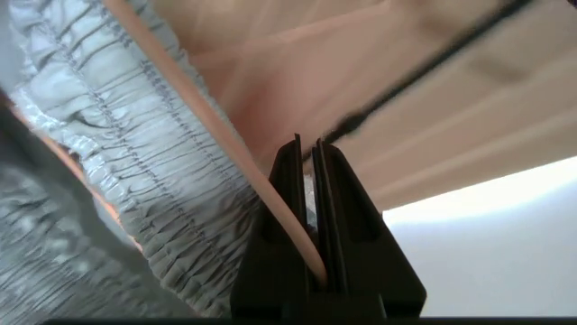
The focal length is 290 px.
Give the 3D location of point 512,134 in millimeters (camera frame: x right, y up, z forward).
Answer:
(673, 83, 861)

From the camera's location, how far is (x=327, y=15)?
2.027 feet

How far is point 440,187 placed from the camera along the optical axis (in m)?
1.17

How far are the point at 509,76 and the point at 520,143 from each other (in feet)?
0.86

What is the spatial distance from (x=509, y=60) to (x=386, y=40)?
0.32 m

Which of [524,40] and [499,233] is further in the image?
[499,233]

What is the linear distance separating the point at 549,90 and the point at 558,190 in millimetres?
346

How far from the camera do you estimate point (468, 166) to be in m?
1.02

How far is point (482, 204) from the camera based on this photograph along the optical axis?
1035 mm

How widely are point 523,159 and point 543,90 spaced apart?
29.1cm

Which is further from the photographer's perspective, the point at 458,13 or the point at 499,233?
the point at 499,233

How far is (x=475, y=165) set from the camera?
3.296 ft

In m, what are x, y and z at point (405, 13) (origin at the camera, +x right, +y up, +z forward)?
(0.250, 0.312, 0.608)

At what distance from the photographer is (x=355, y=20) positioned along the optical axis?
626 mm

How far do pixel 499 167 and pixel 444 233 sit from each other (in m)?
0.32

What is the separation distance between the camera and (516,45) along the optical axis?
0.68 m

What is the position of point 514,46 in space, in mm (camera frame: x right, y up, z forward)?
(539, 274, 683)

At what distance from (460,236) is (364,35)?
85.2 cm

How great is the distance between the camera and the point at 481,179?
1062 mm

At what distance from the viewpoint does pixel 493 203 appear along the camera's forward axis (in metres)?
1.01
